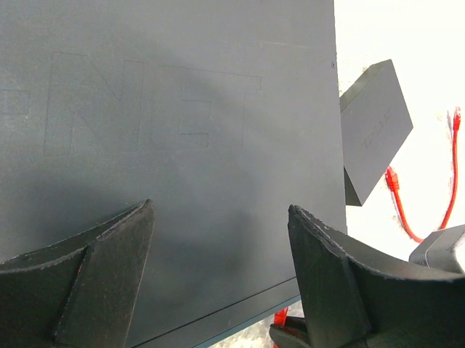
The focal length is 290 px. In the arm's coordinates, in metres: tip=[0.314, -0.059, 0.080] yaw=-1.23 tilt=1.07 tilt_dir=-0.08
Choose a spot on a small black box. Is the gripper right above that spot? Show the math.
Small black box: at (375, 117)
Spot straight below the gripper: (196, 206)
Offset right in the picture ≈ 0.232 m
Offset up in the picture ≈ 0.093 m
Picture right, in the arm's axes = (cos(yaw), sin(yaw)) = (cos(-1.23), sin(-1.23)) = (0.334, -0.942)
Picture up, in the arm's axes = (-sin(yaw), cos(yaw)) = (0.942, 0.334)
Move = offset right × picture right + offset up × picture up = 0.232 × (0.334, -0.942) + 0.093 × (0.942, 0.334) = (0.165, -0.187) m
Target = tip + move = (0.314, -0.059) + (0.165, -0.187) = (0.479, -0.246) m
Distance to move = √(0.165² + (-0.187)²) = 0.249 m
Lined up (within 0.02 m)? 0.249 ≥ 0.02, so no
